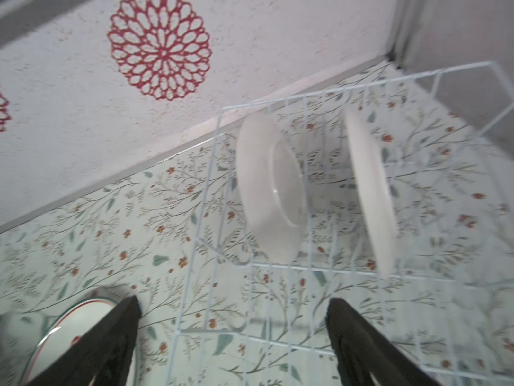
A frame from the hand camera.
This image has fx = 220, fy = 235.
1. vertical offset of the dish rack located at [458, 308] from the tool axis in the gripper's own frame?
Down by 13.0 cm
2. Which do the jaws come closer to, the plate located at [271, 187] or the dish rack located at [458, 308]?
The plate
